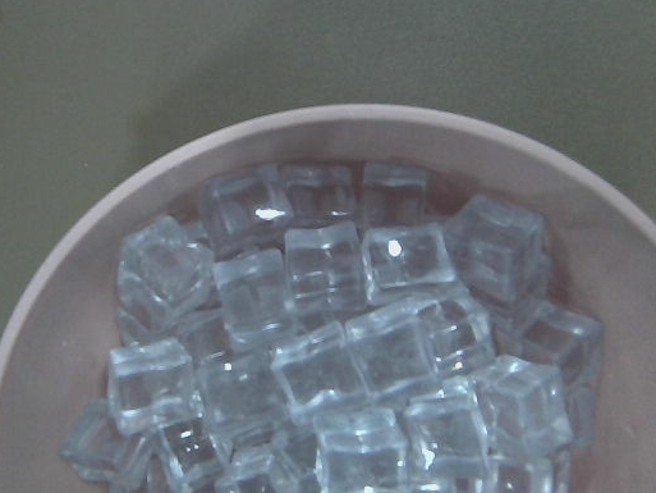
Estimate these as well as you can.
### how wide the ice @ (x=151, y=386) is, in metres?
Something like 0.027 m.

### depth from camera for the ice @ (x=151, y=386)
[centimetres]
I'd estimate 18.9 cm.

